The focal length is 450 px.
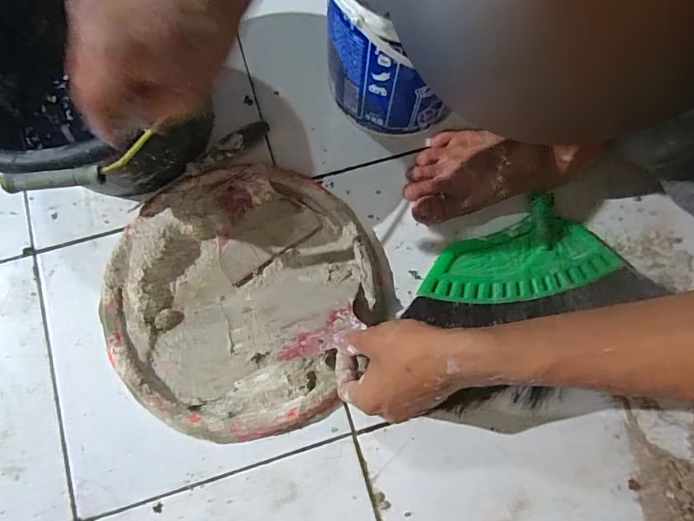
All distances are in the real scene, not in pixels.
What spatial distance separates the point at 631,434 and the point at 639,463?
0.030 m

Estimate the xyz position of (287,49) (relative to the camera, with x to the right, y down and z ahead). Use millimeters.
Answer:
(-79, -281, 604)

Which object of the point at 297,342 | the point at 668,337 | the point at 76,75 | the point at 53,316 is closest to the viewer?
the point at 76,75

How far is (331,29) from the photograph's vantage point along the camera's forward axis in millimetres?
476

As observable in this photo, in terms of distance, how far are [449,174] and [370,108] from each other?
12.2 cm

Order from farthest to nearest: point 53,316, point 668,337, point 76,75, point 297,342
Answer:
point 53,316
point 297,342
point 668,337
point 76,75

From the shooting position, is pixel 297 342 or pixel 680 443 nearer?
pixel 297 342

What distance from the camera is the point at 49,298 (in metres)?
0.511

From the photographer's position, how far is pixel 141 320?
1.611 ft

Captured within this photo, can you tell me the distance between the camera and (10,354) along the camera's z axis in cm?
49.8

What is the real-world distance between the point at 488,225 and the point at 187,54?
0.400 metres

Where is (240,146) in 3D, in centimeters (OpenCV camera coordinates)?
(-12.7, -13.6, 54.0)

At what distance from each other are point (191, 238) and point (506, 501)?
0.449 meters

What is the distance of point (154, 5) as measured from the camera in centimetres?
26.1

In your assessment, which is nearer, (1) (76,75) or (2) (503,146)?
(1) (76,75)

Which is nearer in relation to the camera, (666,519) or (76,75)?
(76,75)

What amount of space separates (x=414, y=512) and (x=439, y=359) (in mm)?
221

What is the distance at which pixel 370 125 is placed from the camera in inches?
22.17

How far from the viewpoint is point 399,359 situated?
0.366 meters

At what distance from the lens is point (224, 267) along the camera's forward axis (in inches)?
20.32

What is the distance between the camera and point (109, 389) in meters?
0.492

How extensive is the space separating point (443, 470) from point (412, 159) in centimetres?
36.0

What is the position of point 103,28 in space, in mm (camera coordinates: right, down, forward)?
(-136, -130, 251)
